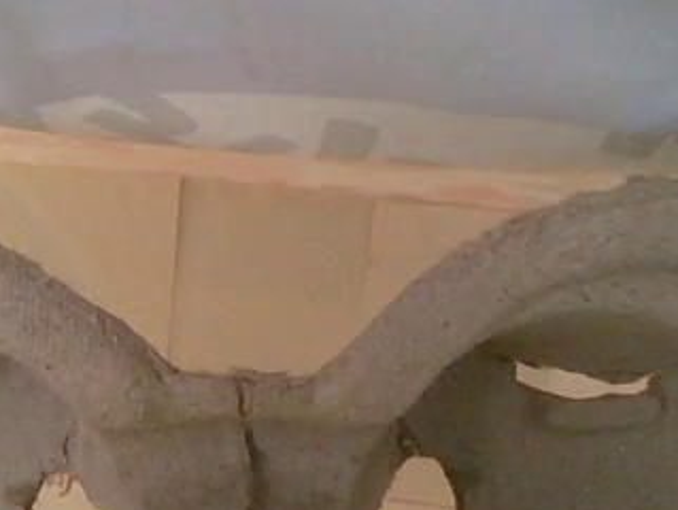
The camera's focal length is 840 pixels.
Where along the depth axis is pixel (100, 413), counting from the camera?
0.075 m
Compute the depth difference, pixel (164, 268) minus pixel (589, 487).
0.156 m
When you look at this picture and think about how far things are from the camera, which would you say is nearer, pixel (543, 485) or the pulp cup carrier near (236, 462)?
The pulp cup carrier near (236, 462)
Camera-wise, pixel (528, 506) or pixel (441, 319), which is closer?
Pixel (441, 319)
